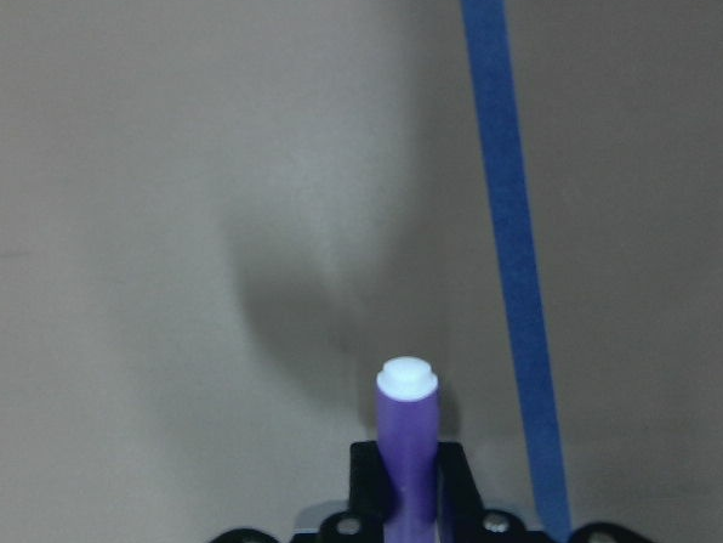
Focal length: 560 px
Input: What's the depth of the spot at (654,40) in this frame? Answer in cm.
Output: About 13.2 cm from the camera.
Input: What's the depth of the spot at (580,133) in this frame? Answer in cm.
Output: About 13.9 cm from the camera.
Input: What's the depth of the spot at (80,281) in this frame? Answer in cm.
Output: About 16.2 cm from the camera.
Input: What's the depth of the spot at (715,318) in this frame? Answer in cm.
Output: About 14.8 cm from the camera.
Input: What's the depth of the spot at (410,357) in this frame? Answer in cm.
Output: About 14.8 cm from the camera.
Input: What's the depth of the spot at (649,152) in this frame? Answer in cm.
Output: About 13.9 cm from the camera.
